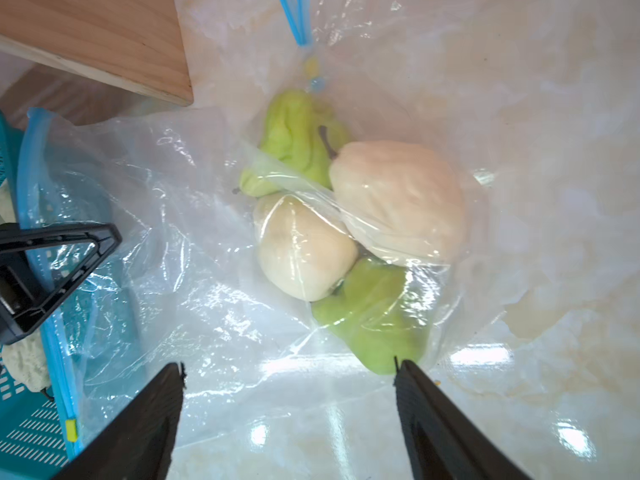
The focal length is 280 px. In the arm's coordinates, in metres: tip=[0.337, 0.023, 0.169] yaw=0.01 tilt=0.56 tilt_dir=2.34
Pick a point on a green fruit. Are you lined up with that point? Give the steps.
Green fruit: at (373, 311)
Where the gripper would land: (349, 288)
Error right in the image ≈ 0.016 m
Error up in the image ≈ -0.012 m
Image right, in the arm's axes = (cos(yaw), sin(yaw)) = (cos(0.01), sin(0.01)) = (1.000, 0.010)
Image up, in the arm's axes = (-sin(yaw), cos(yaw)) = (-0.010, 1.000)
Move = error right × image right + error up × image up = 0.016 × (1.000, 0.010) + (-0.012) × (-0.010, 1.000) = (0.016, -0.012) m
New position = tip + move = (0.337, 0.023) + (0.016, -0.012) = (0.353, 0.011) m
Distance to move = √(0.016² + (-0.012)²) = 0.02000 m
Lined up (within 0.02 m)? 0.02000 ≥ 0.02, so no
